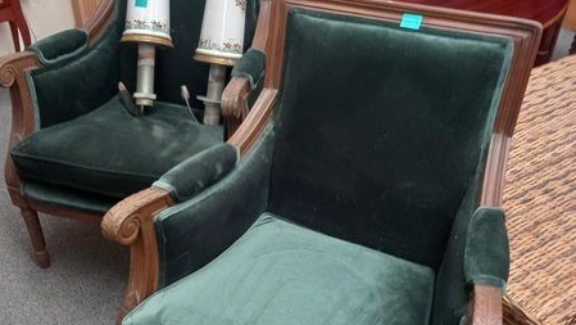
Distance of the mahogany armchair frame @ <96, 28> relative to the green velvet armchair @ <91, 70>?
0.1 meters
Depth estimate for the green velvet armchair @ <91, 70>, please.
2.1 meters
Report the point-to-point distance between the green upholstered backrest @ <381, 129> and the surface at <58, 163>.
0.7 meters
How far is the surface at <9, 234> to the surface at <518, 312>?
1.4 meters
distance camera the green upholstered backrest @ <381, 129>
1.6 meters
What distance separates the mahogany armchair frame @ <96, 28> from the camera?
2.1 meters
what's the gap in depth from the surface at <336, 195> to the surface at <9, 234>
0.6 meters
